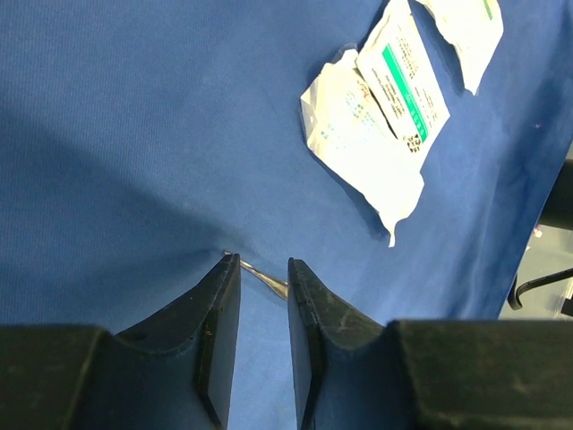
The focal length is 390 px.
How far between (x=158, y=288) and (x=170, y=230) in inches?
0.84

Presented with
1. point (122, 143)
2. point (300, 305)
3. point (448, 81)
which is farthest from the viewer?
point (448, 81)

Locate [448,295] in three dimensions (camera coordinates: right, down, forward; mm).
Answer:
(133, 66, 323)

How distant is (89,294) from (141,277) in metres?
0.017

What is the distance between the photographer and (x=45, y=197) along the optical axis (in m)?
0.105

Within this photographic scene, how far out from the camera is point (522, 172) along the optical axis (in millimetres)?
349

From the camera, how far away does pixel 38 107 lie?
9.9 centimetres

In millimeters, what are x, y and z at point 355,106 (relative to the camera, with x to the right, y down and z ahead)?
(32, -50, 181)

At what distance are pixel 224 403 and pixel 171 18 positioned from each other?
11.3 centimetres

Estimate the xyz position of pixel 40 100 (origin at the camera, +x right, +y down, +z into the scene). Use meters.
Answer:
(-0.065, -0.030, 0.099)

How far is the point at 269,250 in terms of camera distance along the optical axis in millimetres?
171

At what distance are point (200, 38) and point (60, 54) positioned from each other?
44 millimetres

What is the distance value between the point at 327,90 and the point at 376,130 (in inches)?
1.42

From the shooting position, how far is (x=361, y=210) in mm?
213

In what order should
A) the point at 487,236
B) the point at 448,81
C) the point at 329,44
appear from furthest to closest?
the point at 487,236
the point at 448,81
the point at 329,44

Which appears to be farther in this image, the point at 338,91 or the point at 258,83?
the point at 338,91

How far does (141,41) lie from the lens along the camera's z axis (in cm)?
11.4

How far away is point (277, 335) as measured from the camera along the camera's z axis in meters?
0.188

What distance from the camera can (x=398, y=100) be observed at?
0.208 meters

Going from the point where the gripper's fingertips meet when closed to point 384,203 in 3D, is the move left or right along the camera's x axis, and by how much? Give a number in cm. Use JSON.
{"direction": "right", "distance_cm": 6.2}

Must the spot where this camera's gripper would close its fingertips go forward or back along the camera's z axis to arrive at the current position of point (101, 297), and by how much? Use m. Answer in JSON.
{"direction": "back", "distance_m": 0.027}

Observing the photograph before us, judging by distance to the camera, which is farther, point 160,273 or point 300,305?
point 160,273

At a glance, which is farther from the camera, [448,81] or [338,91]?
[448,81]

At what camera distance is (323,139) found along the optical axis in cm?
17.2

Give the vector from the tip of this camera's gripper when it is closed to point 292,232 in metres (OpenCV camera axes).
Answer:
(0.012, -0.011, 0.030)

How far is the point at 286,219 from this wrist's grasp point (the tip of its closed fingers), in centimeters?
3.2

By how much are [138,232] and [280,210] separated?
2.56 inches
